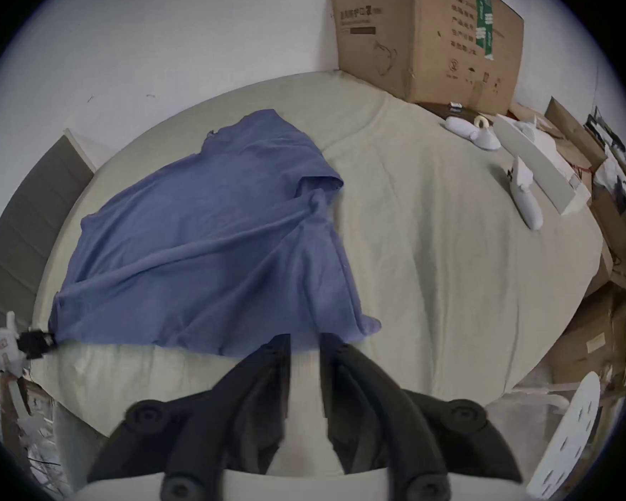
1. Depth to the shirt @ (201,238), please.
The depth is 216 mm.
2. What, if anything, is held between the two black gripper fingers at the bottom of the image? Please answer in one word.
Nothing
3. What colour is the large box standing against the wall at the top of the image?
Brown
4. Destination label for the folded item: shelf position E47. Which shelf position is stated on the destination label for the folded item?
The stated shelf position is E47.
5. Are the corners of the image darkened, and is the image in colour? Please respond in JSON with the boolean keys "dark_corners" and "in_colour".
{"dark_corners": true, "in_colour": true}
